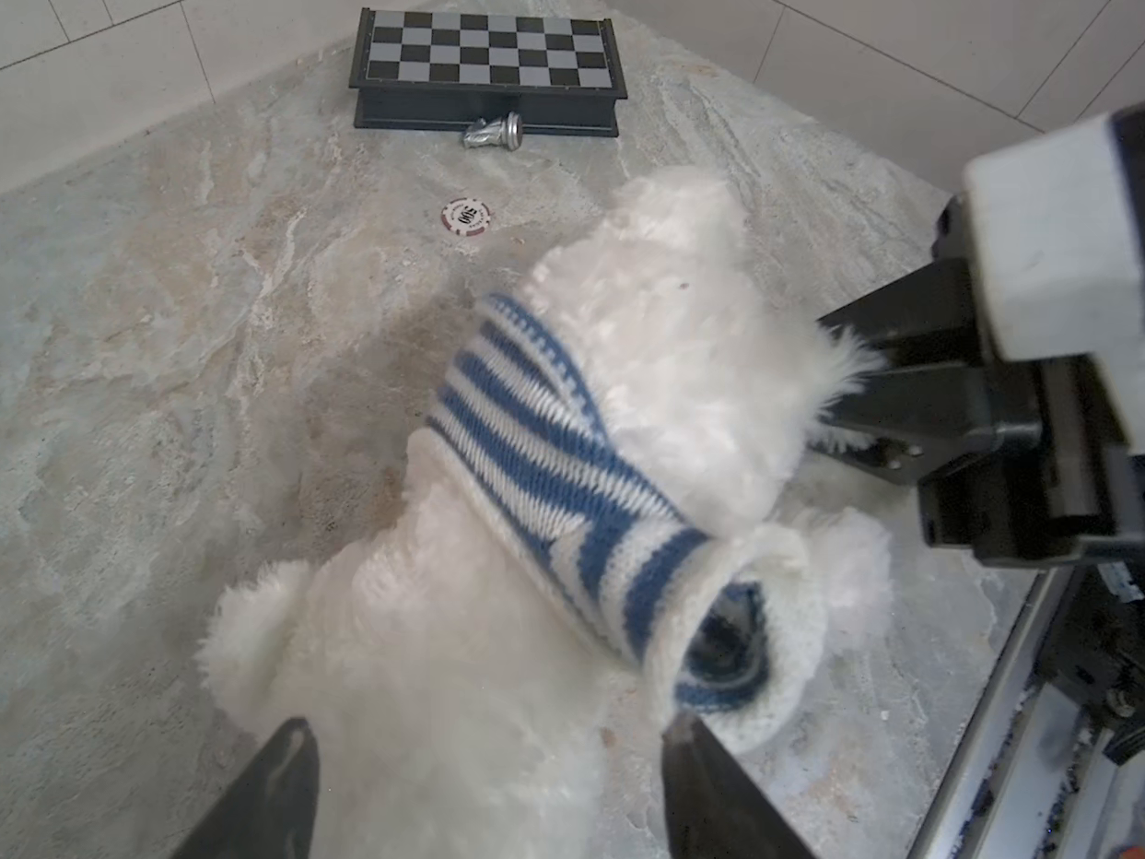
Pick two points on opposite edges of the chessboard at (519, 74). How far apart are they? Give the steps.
Actual size ≈ 24.9 cm
Opposite edges: (351, 67), (623, 79)
Apparent size = √((623 - 351)² + (79 - 67)²) = 272 px
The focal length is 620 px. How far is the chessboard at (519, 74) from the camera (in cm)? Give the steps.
Distance = focal length × actual size / apparent size = 620 × 24.9 / 272 = 56.8 cm
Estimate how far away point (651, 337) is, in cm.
16.6
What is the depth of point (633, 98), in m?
0.618
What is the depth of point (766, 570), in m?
0.146
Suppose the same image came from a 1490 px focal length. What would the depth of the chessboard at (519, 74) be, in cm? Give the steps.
Distance = focal length × actual size / apparent size = 1490 × 24.9 / 272 = 136.4 cm
